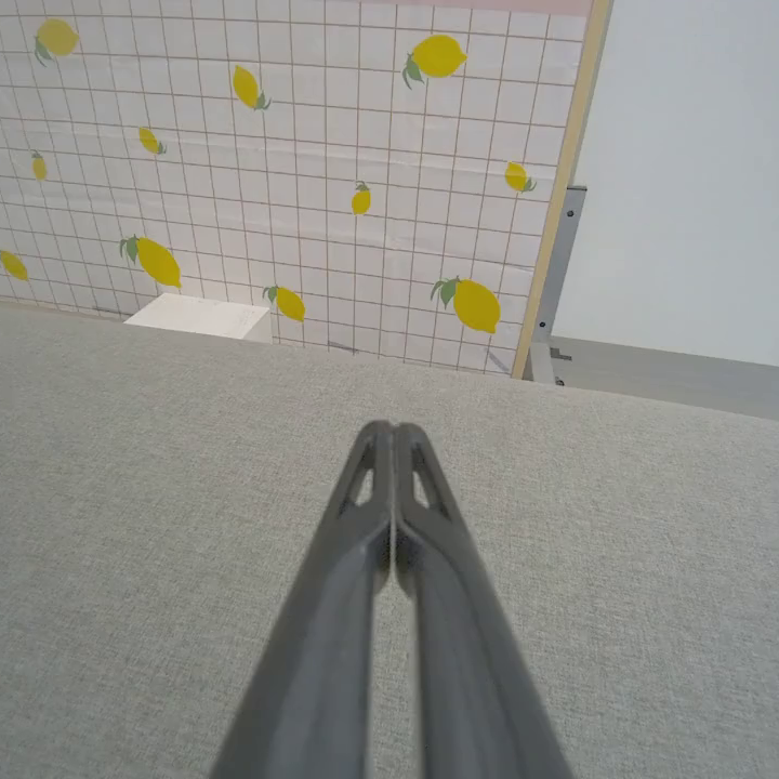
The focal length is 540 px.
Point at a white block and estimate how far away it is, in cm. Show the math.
Pixel: (193, 315)
Opposite edges: (144, 307), (269, 325)
Apparent span = √((269 - 144)² + (325 - 307)²) = 126 px
Actual span ≈ 24.1 cm
Distance = focal length · actual span / apparent span = 540 · 24.1 / 126 = 103.3 cm
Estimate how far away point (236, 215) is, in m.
0.924
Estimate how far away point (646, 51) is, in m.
0.805
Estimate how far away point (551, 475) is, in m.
0.329
